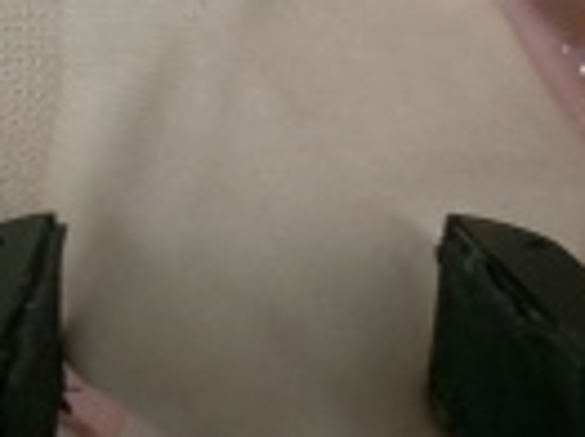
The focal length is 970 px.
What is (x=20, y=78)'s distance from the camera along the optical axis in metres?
0.10

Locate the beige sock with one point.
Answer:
(270, 144)

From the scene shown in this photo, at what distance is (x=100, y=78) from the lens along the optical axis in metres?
0.10

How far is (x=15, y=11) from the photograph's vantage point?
0.10 metres

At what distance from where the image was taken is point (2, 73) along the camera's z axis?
94mm

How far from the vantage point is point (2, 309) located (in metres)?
0.08

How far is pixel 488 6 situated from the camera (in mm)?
139

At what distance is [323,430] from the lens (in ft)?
0.33

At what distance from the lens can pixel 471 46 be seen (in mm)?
125
